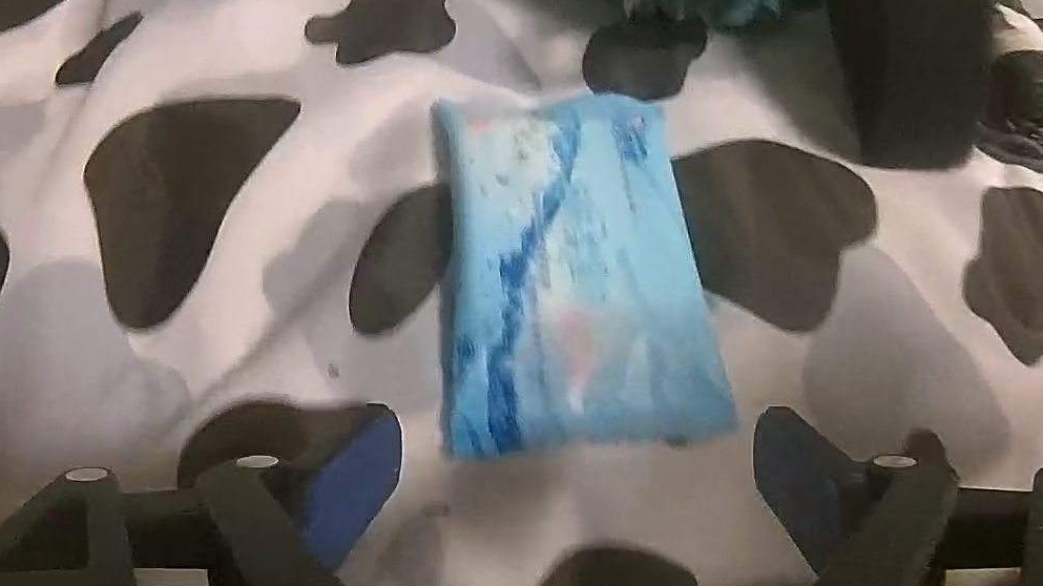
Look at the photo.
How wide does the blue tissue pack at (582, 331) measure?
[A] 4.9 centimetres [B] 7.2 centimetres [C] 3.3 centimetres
B
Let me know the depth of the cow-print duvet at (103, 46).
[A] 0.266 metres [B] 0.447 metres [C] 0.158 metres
A
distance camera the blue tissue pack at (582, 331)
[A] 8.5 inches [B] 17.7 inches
A
